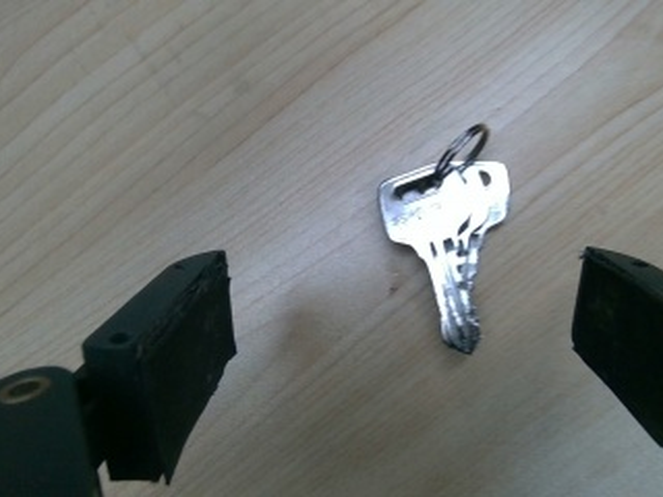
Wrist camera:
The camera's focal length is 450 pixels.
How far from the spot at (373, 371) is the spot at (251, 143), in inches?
3.1 in
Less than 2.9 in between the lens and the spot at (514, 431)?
nope
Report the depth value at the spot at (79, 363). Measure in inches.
5.5 in
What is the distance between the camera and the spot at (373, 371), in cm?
12.8 cm
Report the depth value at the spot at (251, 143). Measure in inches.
5.6 in
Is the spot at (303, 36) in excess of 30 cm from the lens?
nope
